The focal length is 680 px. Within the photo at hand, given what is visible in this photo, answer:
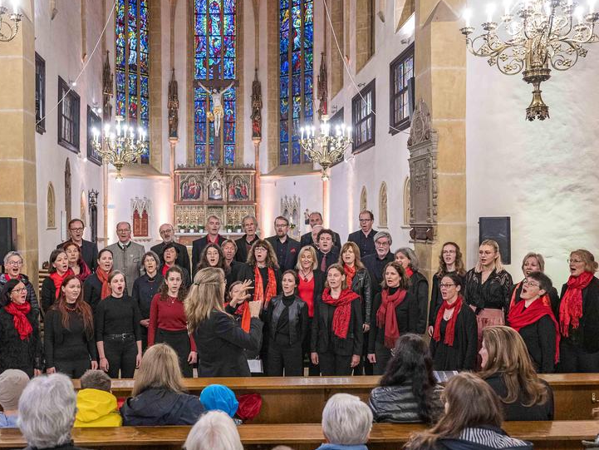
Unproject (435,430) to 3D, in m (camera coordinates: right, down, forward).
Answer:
(0.56, 0.85, 2.88)

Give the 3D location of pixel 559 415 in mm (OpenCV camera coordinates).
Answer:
(1877, 1383, 5146)

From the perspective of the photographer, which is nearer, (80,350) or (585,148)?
(80,350)

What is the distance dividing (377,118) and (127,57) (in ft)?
35.1

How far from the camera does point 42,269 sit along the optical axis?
336 inches

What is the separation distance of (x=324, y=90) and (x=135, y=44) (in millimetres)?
6383

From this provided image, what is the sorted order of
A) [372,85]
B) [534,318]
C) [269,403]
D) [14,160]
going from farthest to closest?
1. [372,85]
2. [14,160]
3. [534,318]
4. [269,403]

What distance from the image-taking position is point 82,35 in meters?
13.6

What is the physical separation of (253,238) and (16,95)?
338cm

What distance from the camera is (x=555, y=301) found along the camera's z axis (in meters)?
6.31

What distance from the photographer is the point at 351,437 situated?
8.71 feet

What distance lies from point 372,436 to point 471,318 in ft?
7.38

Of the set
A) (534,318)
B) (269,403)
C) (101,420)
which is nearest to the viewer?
(101,420)

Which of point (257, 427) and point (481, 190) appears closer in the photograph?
point (257, 427)

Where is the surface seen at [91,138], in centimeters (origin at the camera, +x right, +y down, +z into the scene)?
(-451, -188, 1452)

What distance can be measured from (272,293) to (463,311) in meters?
2.30

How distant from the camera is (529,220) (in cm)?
844

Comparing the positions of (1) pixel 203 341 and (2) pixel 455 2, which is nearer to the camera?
(1) pixel 203 341

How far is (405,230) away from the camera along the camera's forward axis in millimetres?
10547

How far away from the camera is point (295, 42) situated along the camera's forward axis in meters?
21.1

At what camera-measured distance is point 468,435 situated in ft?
9.13

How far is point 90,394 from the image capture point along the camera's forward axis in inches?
142

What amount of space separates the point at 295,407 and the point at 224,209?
54.0 feet
